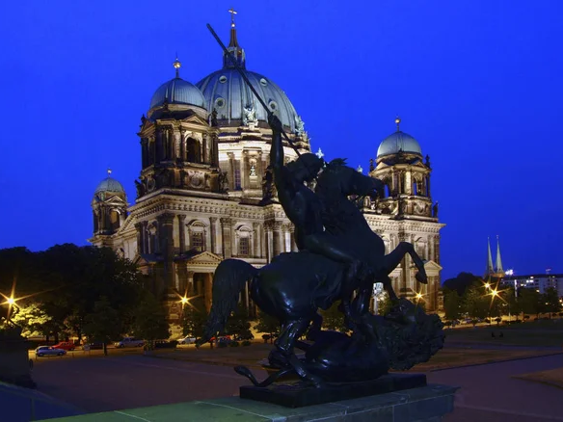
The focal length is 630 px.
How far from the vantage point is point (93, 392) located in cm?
2515

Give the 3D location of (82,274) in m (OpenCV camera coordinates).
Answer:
(-17.89, 5.67, 56.49)

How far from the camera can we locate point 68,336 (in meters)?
65.7

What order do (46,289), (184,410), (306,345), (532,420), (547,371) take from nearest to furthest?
(184,410) → (306,345) → (532,420) → (547,371) → (46,289)

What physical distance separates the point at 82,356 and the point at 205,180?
1235 inches

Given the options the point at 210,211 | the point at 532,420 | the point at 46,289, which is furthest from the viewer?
the point at 210,211

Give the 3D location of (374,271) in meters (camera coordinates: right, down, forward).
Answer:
(1.48, 0.96, 10.00)

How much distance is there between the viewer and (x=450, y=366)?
30459 millimetres

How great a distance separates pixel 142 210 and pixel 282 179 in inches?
2669

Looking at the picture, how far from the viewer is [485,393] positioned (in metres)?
22.4

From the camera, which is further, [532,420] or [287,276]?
[532,420]

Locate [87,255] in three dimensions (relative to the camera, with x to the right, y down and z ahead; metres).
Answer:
(-18.16, 4.19, 58.78)

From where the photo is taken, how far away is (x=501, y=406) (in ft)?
65.0

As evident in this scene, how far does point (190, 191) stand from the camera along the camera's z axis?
2863 inches

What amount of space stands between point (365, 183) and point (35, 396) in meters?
13.8

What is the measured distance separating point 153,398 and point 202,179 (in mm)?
52982

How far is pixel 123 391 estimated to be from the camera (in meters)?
25.2

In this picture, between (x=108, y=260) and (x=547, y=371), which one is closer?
(x=547, y=371)

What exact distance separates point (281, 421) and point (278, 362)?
153 cm

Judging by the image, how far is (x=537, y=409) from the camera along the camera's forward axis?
62.1 feet

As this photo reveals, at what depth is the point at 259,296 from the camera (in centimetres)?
941

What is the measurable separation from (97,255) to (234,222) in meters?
23.0

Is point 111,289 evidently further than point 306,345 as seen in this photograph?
Yes
